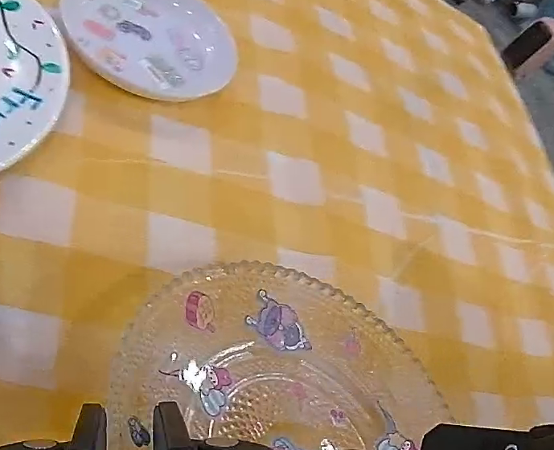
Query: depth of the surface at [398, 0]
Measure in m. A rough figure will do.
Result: 0.54 metres from the camera.
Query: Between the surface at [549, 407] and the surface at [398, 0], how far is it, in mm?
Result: About 379 millimetres, straight-line.
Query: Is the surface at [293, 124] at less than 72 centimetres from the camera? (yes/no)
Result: yes
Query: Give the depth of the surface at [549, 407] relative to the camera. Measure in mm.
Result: Close to 360 millimetres.
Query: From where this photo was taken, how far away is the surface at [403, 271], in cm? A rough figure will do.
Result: Estimated at 33 centimetres.
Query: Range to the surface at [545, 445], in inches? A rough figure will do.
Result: The camera is 7 inches from the surface at [545, 445].
